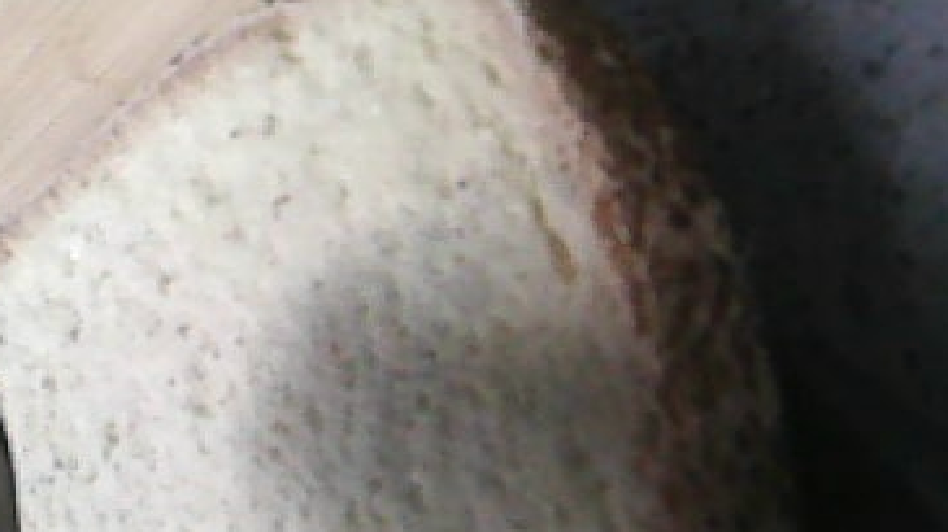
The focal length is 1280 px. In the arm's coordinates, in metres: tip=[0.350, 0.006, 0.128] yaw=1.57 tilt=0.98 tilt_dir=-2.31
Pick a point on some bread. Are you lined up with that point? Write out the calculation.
Bread: at (372, 359)
Where the gripper would land if lowered straight down: (440, 459)
Gap right in the picture ≈ -0.009 m
Gap up in the picture ≈ 0.009 m
Picture right, in the arm's axes = (cos(yaw), sin(yaw)) = (cos(1.57), sin(1.57)) = (0.001, 1.000)
Picture up, in the arm's axes = (-sin(yaw), cos(yaw)) = (-1.000, 0.001)
Move = gap right × picture right + gap up × picture up = -0.009 × (0.001, 1.000) + 0.009 × (-1.000, 0.001) = (-0.009, -0.009) m
Target = tip + move = (0.350, 0.006) + (-0.009, -0.009) = (0.341, -0.003) m
Length of the move = √((-0.009)² + (-0.009)²) = 0.013 m
Lined up (within 0.02 m)? 0.013 < 0.02, so yes
